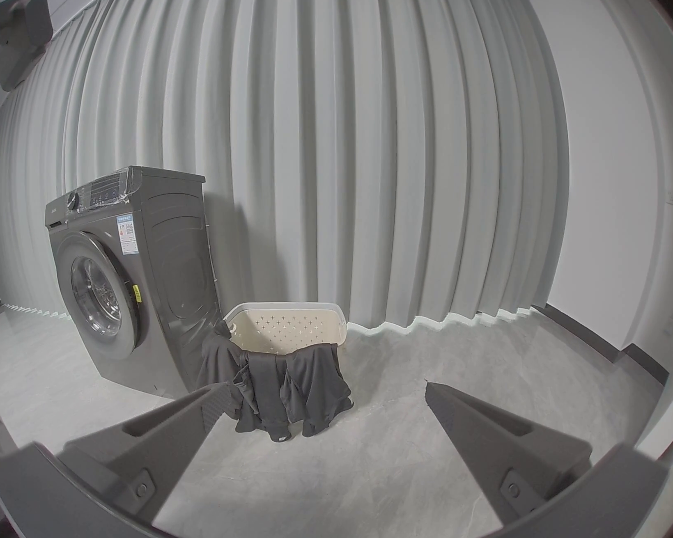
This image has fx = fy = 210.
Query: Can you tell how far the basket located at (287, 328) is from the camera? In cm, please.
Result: about 77 cm
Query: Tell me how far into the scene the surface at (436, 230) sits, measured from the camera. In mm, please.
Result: about 1093 mm
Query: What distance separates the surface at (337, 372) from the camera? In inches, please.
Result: about 20 in
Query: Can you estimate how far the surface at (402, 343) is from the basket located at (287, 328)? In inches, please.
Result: about 25 in
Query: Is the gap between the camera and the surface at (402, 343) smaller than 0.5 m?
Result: no
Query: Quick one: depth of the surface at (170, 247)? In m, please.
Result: about 0.57 m
